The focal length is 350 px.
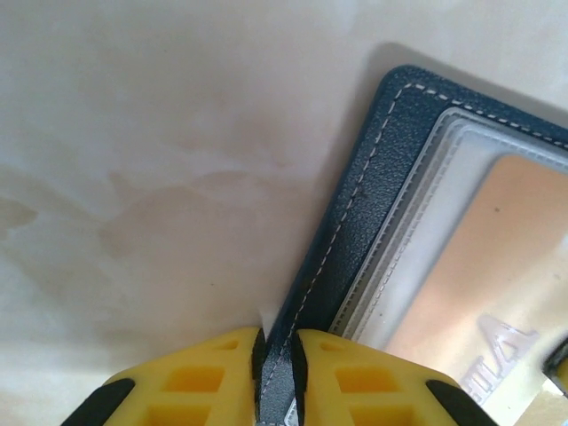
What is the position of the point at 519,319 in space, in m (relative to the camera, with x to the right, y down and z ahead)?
(0.069, 0.030, 0.098)

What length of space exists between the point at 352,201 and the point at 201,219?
0.033 metres

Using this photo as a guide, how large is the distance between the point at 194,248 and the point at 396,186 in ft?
0.153

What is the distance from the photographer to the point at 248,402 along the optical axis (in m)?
0.067

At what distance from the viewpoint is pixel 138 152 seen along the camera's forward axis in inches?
2.61

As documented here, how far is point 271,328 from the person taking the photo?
0.300 ft

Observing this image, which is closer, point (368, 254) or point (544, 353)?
point (368, 254)

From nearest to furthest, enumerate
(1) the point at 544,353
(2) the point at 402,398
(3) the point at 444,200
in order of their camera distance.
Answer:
(2) the point at 402,398 → (3) the point at 444,200 → (1) the point at 544,353

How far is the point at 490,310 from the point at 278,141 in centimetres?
7.6

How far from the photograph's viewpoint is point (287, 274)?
0.278ft

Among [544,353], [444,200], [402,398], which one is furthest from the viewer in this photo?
[544,353]

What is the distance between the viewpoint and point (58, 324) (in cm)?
8.0

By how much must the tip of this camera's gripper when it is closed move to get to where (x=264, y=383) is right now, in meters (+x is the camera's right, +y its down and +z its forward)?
(-0.005, 0.013, 0.005)

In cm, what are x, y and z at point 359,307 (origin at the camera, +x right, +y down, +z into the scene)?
(2.1, 2.3, 8.9)

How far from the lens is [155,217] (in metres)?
0.073

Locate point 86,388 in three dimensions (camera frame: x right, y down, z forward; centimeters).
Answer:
(-5.0, 4.5, 8.9)

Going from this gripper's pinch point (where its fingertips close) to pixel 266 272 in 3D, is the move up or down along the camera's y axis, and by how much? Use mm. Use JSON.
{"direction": "up", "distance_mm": 21}

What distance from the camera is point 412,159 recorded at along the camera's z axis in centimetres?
7.5

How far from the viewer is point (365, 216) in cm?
7.9

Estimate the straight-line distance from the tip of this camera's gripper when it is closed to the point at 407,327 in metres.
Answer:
0.034

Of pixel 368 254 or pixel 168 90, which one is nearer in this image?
pixel 168 90

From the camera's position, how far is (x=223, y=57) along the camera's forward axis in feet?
0.203

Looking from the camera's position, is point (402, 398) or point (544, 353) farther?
point (544, 353)

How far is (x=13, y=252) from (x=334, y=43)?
0.076 metres

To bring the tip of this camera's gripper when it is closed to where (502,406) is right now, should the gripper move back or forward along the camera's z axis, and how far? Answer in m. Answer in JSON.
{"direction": "forward", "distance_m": 0.022}

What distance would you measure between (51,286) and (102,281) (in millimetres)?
11

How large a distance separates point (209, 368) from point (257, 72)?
59mm
